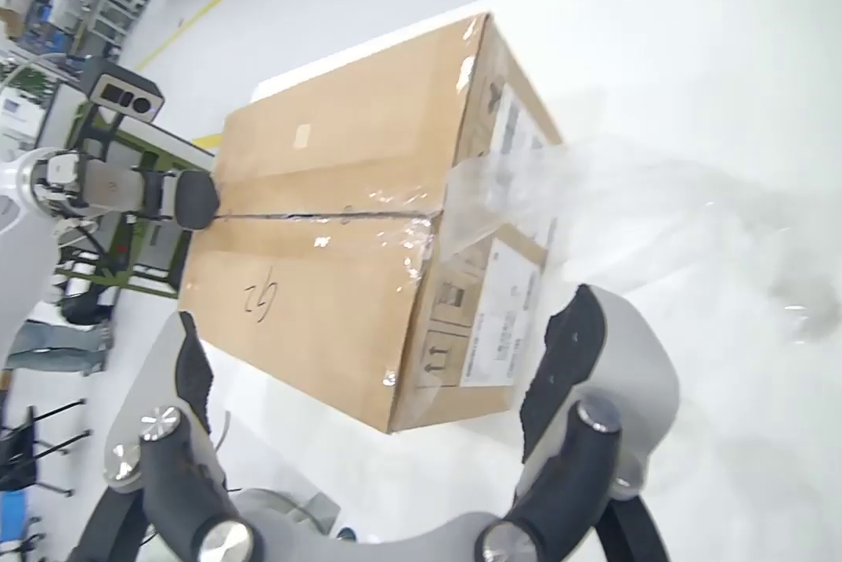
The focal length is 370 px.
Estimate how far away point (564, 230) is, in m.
0.313
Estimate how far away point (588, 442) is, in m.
0.068
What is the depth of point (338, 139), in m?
0.264
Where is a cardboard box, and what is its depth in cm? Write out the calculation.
Position in the image: (377, 284)
Opposite edges: (329, 404), (432, 31)
Size in the image = √((432 - 329)² + (404 - 31)²) = 387 px
Real size ≈ 23.8 cm
Depth = focal length × real size / size in the image = 370 × 23.8 / 387 = 22.8 cm
